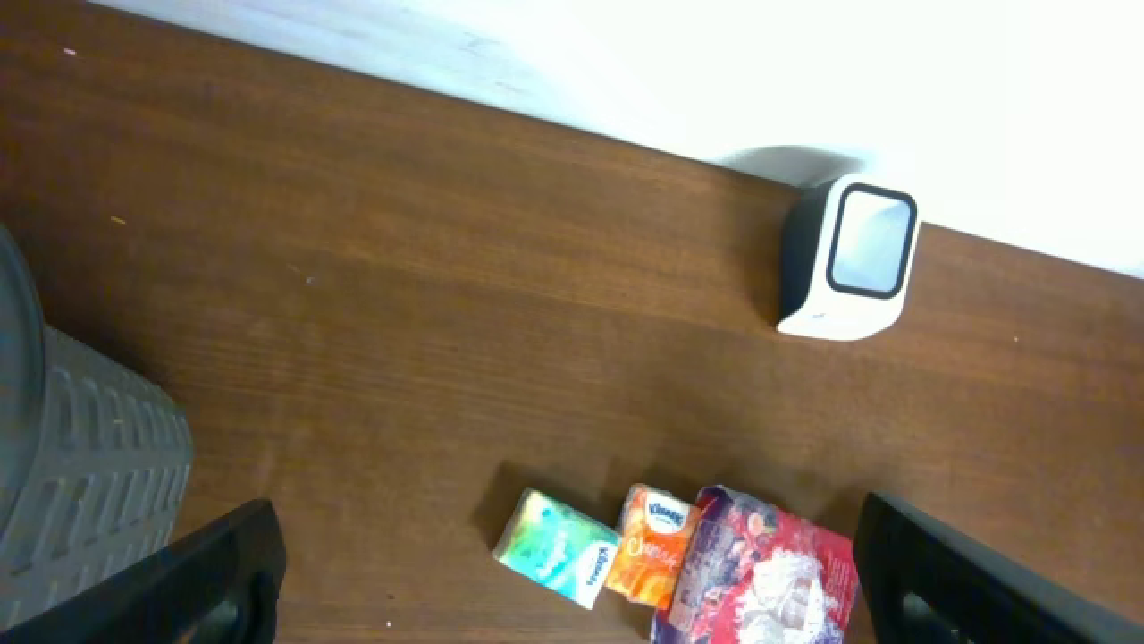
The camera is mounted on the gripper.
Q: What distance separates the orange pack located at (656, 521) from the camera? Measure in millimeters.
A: 422
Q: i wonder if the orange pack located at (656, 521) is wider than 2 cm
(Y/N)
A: Y
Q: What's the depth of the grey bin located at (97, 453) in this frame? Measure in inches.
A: 8.6
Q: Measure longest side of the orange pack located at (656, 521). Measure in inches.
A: 3.0
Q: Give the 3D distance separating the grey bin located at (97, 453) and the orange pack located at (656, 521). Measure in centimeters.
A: 33.0
